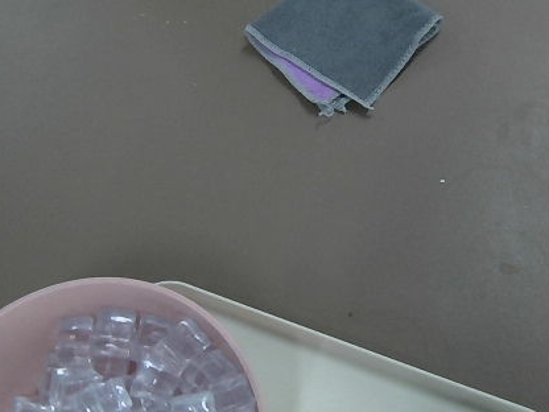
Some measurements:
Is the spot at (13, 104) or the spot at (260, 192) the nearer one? The spot at (260, 192)
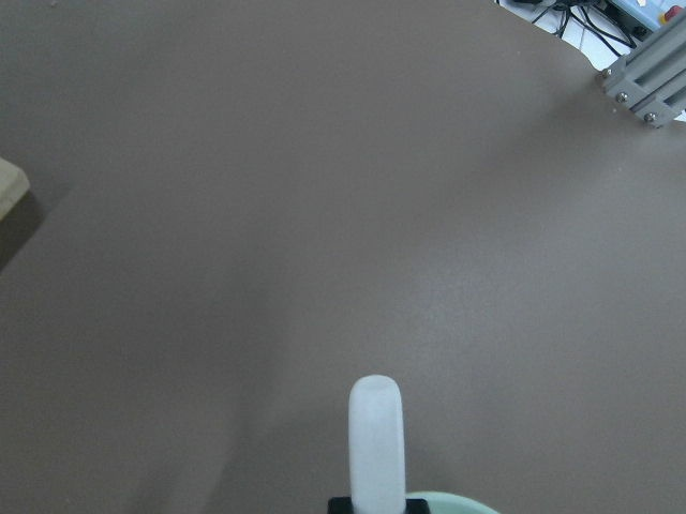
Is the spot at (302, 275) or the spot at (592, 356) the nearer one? The spot at (302, 275)
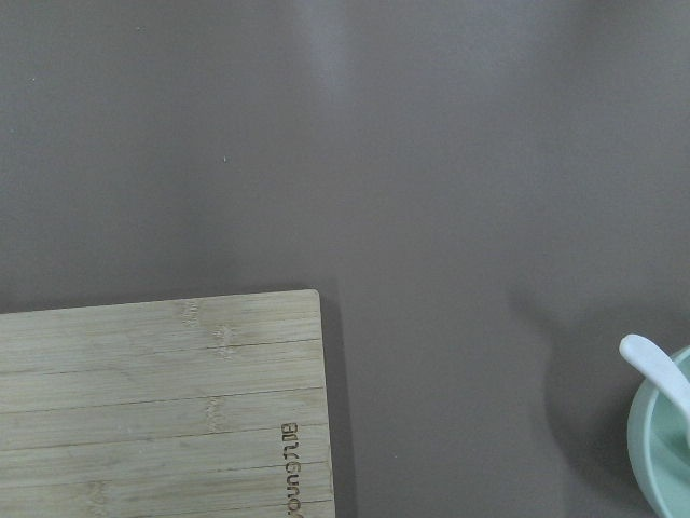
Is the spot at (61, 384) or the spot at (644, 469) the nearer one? The spot at (644, 469)
